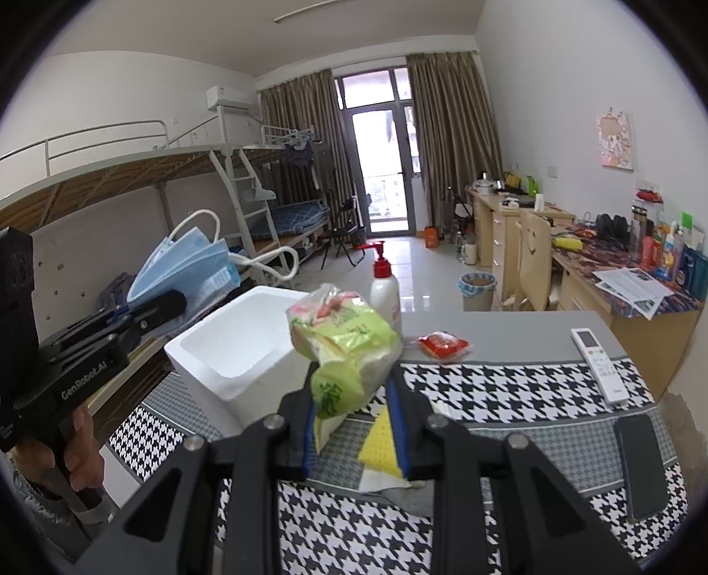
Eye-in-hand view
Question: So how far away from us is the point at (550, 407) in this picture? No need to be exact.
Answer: Around 28 cm.

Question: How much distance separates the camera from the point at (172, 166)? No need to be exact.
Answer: Around 165 cm.

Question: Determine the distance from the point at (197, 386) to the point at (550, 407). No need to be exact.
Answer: Around 44 cm.

